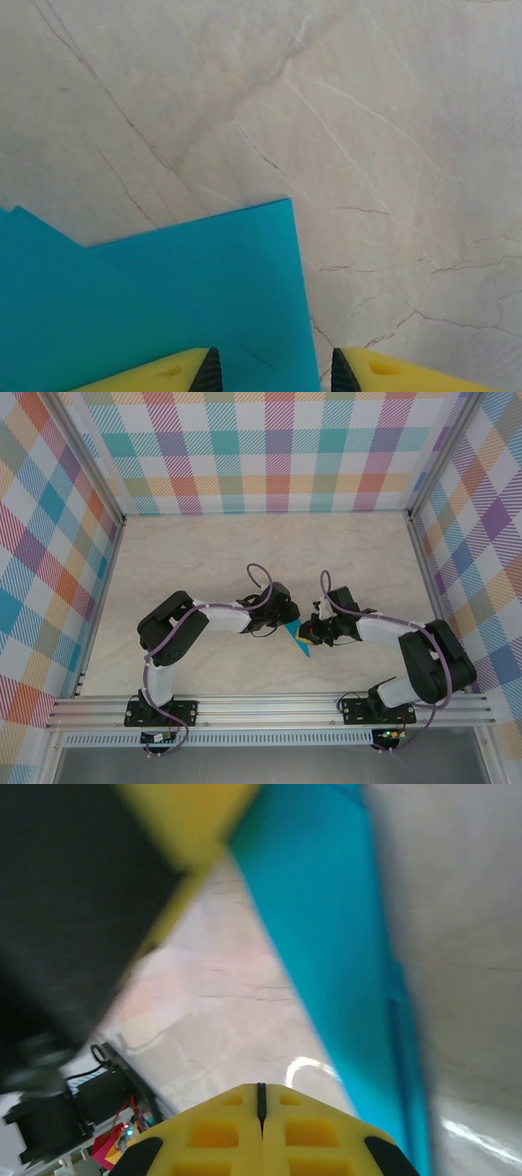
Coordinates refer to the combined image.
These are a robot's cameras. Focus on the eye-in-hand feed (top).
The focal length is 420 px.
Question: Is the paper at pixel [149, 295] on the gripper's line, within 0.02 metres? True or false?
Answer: false

